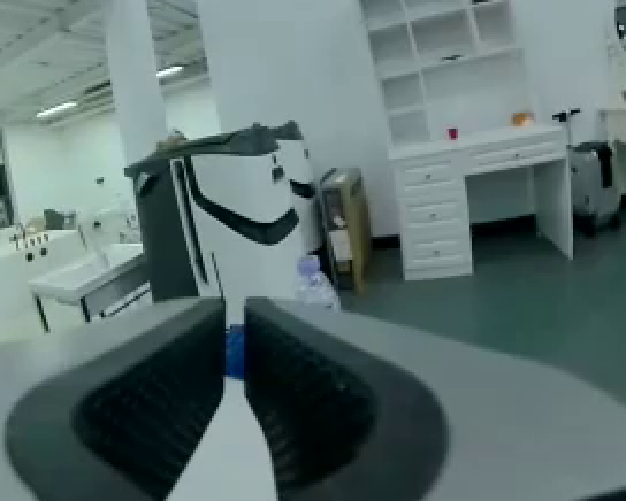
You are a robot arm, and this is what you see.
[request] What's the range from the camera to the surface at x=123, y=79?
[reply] 173.6cm
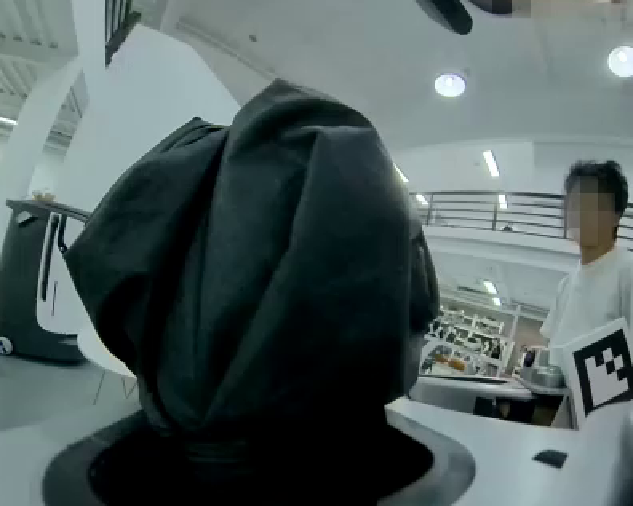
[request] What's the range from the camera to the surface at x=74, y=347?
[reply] 100.4cm
